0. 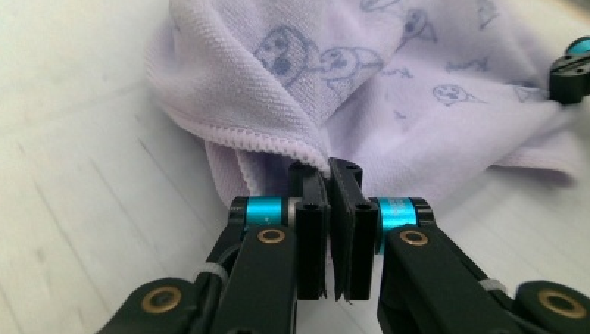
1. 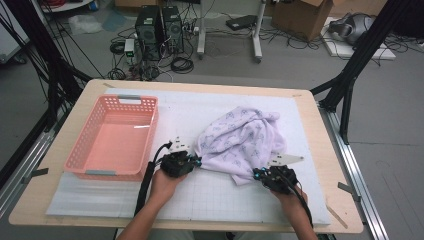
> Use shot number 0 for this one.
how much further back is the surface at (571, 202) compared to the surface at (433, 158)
3.2 centimetres
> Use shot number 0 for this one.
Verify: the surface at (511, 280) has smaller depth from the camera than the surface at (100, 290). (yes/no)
no
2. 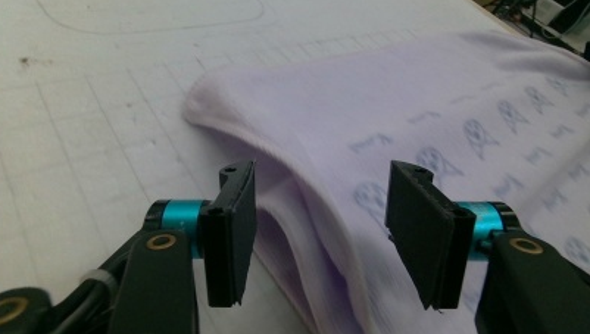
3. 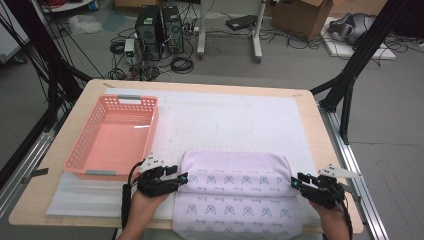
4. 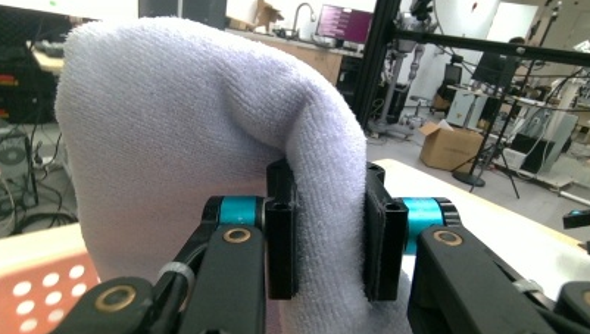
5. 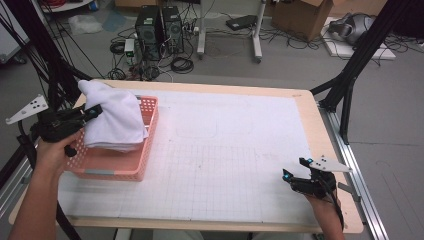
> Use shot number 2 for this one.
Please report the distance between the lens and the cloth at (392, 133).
18.7 centimetres
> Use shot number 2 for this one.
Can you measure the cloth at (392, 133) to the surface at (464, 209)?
11.8 centimetres
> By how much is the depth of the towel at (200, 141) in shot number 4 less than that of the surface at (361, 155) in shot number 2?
7.0 centimetres
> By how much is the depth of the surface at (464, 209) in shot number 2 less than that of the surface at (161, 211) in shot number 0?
4.5 centimetres
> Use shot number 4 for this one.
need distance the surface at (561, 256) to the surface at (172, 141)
66.5 centimetres
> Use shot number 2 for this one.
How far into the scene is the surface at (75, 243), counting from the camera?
10.8 centimetres
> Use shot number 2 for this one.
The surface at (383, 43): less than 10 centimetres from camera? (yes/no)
no
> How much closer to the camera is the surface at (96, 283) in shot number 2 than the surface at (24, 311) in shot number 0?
3.2 centimetres
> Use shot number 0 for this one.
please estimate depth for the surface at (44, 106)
13.5 centimetres
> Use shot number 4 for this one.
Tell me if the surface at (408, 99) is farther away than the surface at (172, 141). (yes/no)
yes
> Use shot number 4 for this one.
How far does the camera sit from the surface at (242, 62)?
8.9 centimetres
